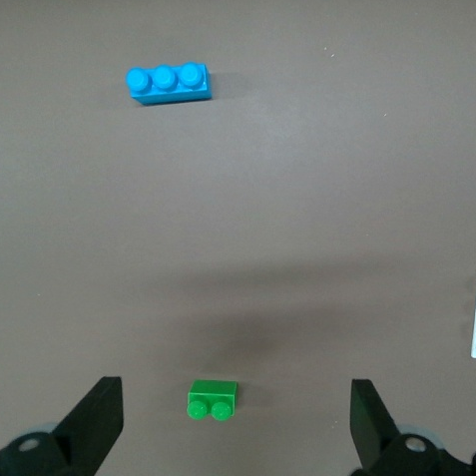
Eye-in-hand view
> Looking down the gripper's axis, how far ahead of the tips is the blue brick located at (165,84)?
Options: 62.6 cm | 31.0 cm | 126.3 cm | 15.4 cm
31.0 cm
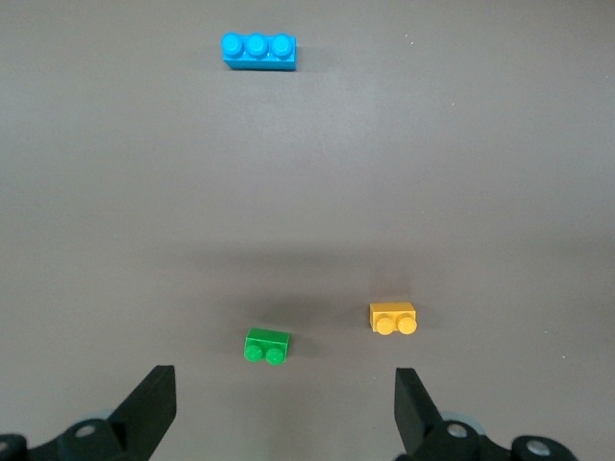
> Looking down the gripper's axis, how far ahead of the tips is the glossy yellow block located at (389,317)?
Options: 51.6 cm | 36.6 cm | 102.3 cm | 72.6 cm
36.6 cm
